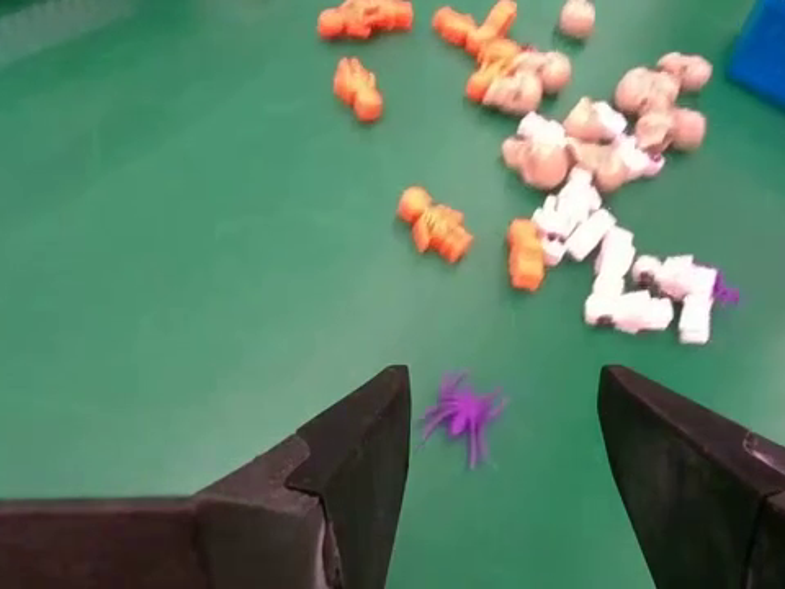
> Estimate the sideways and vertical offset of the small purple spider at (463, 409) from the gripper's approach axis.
left: 0.3 inches and down: 1.6 inches
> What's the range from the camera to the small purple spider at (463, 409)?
roughly 7.0 inches
